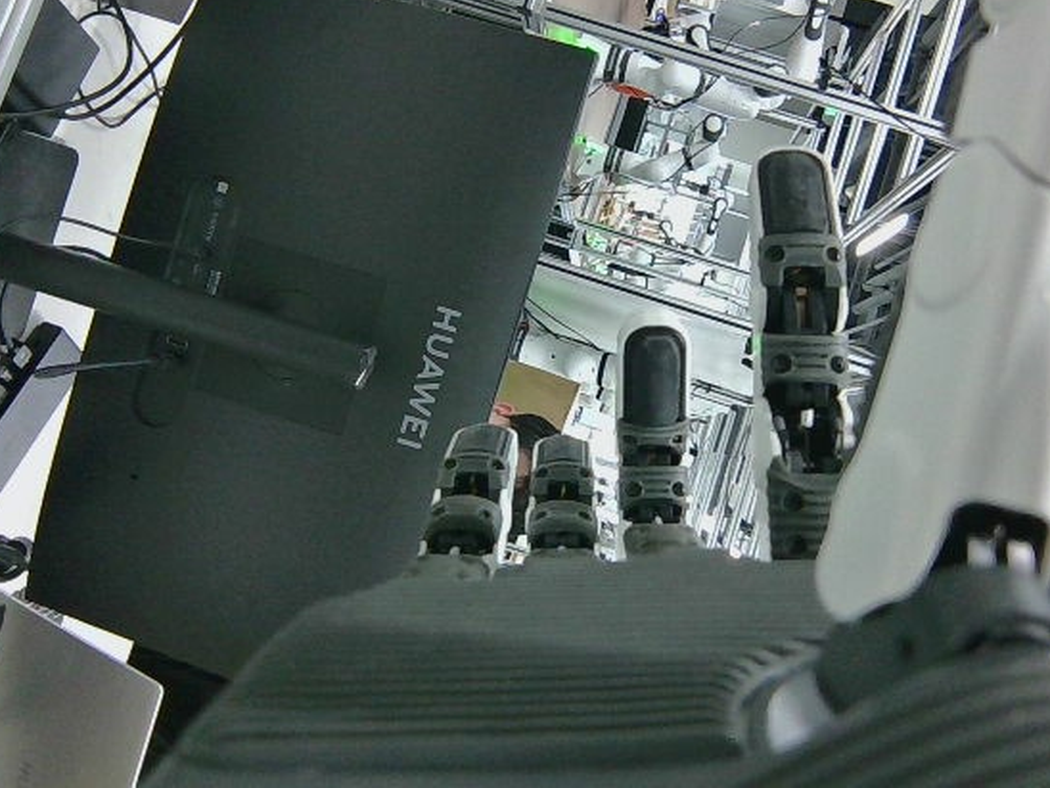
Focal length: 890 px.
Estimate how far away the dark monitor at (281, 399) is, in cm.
66.6
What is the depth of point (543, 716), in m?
0.073
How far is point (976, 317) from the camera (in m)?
0.076
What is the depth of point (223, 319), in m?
0.575
